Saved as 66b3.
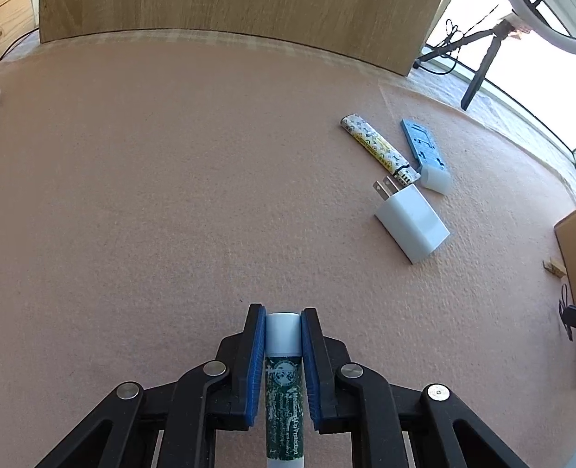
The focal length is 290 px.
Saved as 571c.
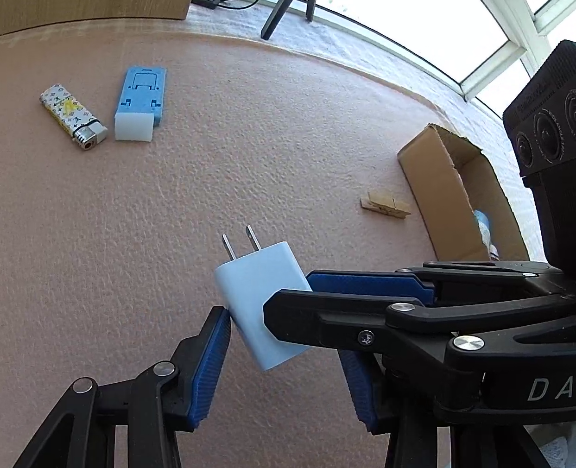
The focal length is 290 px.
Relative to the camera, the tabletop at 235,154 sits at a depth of 215 millimetres.
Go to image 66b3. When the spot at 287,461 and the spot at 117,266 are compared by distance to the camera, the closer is the spot at 287,461.
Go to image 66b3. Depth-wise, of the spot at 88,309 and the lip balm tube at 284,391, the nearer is the lip balm tube at 284,391.
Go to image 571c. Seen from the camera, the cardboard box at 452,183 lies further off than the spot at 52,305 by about 142 millimetres.
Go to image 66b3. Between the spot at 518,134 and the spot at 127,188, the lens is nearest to the spot at 127,188.
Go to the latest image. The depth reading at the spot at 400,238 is 264 millimetres.
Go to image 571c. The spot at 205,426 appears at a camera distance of 127 millimetres.
